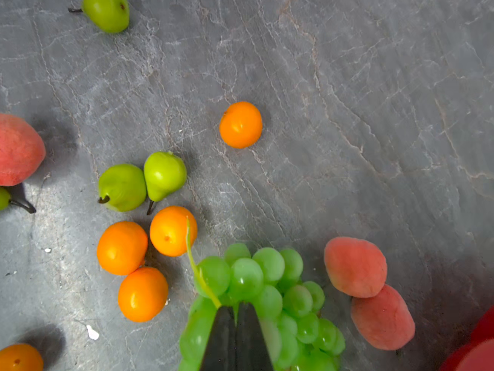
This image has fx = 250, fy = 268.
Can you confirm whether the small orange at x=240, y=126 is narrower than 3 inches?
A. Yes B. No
A
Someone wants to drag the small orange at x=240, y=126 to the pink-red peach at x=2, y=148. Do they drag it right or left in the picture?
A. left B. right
A
